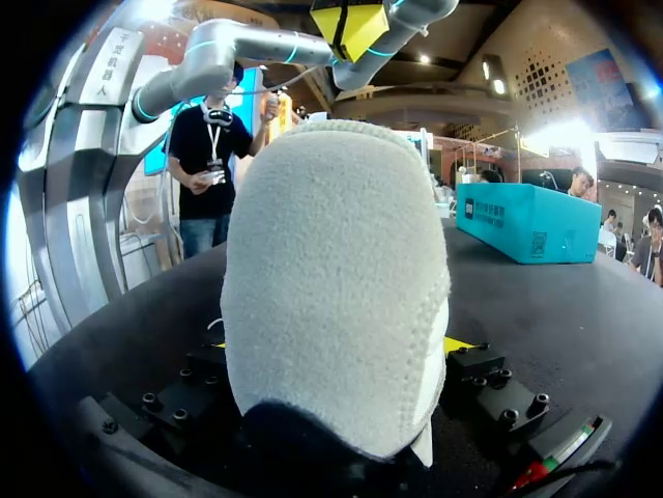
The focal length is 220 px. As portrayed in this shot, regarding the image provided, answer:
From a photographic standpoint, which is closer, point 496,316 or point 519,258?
point 496,316

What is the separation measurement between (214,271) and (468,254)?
1.447 feet

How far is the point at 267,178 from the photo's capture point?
0.050 meters

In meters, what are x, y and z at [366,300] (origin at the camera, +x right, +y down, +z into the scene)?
(0.004, 0.009, 0.045)

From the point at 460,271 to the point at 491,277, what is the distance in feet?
0.161

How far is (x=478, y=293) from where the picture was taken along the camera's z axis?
22.1cm

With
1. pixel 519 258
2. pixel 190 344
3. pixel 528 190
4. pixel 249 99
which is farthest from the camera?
pixel 249 99

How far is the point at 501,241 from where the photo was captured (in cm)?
35.9

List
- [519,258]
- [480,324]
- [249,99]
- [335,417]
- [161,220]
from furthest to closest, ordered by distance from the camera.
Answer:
[161,220] > [249,99] > [519,258] > [480,324] > [335,417]

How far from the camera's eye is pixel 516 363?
0.109m

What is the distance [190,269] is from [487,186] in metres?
0.630

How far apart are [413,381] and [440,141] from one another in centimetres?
629.6

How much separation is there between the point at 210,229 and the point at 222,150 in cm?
40.0

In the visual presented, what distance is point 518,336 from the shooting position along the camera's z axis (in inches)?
5.38

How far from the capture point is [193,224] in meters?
0.865

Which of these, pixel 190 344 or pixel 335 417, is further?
pixel 190 344

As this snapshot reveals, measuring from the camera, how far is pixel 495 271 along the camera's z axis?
27.8 centimetres

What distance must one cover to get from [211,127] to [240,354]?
1.109 meters

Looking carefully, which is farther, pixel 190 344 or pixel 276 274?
pixel 190 344

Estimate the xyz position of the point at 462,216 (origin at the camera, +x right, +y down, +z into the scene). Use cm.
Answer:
(33.9, -11.4, 56.6)

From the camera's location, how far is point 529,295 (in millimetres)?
197

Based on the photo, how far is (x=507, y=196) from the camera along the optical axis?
0.330 m

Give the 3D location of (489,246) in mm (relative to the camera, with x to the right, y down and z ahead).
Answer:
(316, -20, 407)
